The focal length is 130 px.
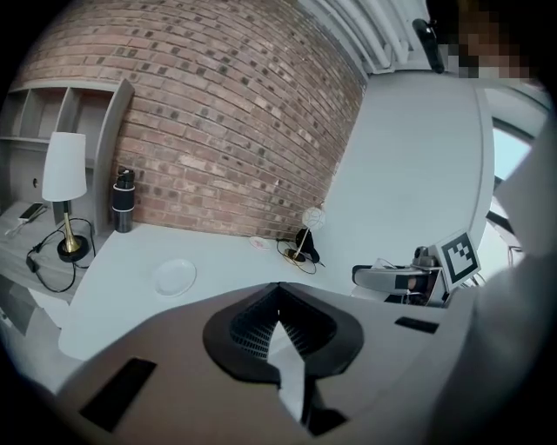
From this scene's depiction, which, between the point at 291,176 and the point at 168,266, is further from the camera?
the point at 291,176

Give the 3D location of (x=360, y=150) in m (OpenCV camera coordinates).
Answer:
(0.706, -0.584, 0.919)

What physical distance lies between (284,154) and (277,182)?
0.181 m

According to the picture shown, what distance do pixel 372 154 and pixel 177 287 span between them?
4.557 ft

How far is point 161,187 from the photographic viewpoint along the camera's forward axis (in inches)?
18.81

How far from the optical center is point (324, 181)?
1.029 metres

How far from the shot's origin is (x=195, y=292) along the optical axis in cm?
33.7

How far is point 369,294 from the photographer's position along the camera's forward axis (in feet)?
0.514

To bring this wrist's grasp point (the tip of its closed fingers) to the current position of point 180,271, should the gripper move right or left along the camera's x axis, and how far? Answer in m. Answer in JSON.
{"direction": "left", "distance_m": 0.333}

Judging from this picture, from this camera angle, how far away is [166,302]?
259mm

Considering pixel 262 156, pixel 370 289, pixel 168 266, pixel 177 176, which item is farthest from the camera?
pixel 262 156

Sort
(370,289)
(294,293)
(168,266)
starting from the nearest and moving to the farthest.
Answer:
1. (294,293)
2. (370,289)
3. (168,266)

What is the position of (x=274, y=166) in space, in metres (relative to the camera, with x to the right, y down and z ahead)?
(-0.012, -0.318, 0.745)

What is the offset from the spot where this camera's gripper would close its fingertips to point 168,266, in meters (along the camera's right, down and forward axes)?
(-0.374, 0.104, 0.248)

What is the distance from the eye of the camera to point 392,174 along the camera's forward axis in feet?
2.394

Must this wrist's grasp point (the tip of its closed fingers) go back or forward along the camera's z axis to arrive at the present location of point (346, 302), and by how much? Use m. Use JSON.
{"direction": "back", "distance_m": 0.041}

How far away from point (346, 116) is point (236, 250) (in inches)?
52.65

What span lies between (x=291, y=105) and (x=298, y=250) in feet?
2.825

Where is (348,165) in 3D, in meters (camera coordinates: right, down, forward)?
(0.614, -0.467, 0.996)

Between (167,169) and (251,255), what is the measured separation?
1.898 ft

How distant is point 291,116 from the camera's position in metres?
0.655

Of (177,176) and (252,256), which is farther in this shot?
(252,256)

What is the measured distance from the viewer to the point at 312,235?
1169mm

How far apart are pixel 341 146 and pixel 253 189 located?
33.96 inches

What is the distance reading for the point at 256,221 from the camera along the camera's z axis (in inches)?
33.02

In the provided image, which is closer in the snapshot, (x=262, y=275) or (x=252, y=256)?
(x=262, y=275)

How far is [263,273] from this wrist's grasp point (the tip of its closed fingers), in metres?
0.510
